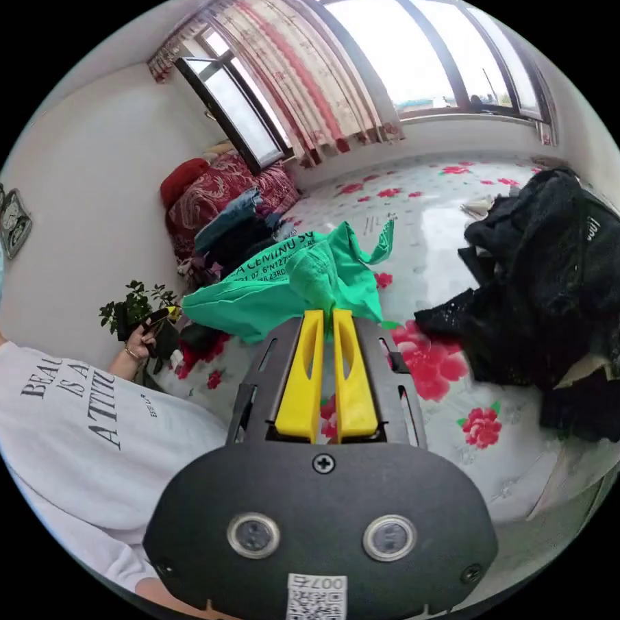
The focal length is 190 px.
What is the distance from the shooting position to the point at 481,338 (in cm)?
27.6

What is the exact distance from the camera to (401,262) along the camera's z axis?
1.815 feet

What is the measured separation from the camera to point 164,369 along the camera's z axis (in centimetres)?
83.6

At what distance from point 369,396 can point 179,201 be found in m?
1.589

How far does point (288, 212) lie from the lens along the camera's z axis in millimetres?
1460

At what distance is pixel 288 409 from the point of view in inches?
2.52

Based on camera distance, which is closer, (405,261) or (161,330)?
(405,261)

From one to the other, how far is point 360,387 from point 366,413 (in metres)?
0.011

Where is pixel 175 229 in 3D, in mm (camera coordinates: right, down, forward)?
(-1045, -621, 1210)

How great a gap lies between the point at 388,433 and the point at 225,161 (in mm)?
1706

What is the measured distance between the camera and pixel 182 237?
4.109ft

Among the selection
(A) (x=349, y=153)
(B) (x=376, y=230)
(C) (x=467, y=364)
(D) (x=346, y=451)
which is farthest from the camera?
(A) (x=349, y=153)

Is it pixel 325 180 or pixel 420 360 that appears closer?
pixel 420 360

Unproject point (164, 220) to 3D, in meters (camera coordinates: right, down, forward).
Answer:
(-1.143, -0.704, 1.164)

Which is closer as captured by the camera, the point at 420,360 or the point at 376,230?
the point at 420,360

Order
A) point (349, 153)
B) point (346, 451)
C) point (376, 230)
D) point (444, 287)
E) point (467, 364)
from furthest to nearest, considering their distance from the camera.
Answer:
point (349, 153)
point (376, 230)
point (444, 287)
point (467, 364)
point (346, 451)

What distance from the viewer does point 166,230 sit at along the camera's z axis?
3.915 feet

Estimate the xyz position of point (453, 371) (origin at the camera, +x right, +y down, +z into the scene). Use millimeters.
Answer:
(280, 119, 301)

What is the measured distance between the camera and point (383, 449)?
0.145 ft

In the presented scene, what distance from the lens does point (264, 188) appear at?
52.09 inches

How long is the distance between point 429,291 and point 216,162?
161.4cm

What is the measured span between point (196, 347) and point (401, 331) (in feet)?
2.436

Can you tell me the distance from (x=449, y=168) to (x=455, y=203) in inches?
22.74
